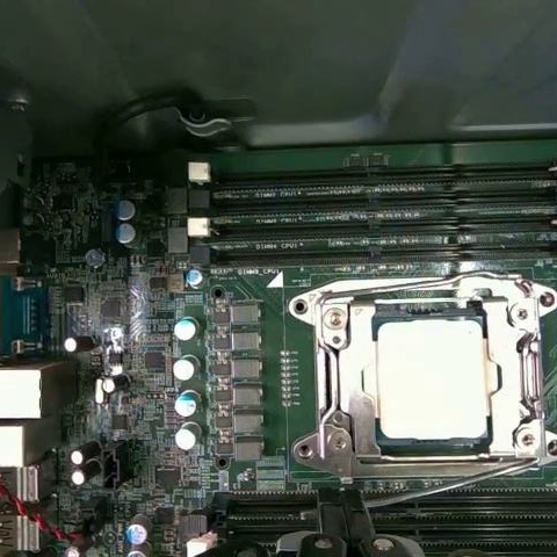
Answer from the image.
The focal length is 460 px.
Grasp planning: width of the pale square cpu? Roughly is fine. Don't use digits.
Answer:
Four centimetres
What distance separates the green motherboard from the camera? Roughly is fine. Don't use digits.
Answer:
Eighteen centimetres
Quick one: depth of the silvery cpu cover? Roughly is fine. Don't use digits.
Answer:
Seventeen centimetres
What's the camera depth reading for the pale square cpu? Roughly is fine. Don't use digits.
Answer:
Seventeen centimetres
